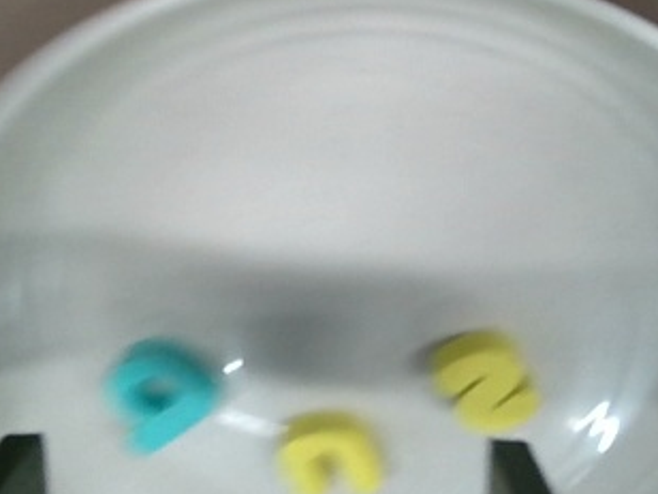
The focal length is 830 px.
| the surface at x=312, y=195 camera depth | 6.8 inches. |
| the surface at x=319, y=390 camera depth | 8.0 inches. |
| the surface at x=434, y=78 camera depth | 6.0 inches. |
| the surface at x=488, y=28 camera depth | 5.6 inches. |
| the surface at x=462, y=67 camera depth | 5.9 inches. |
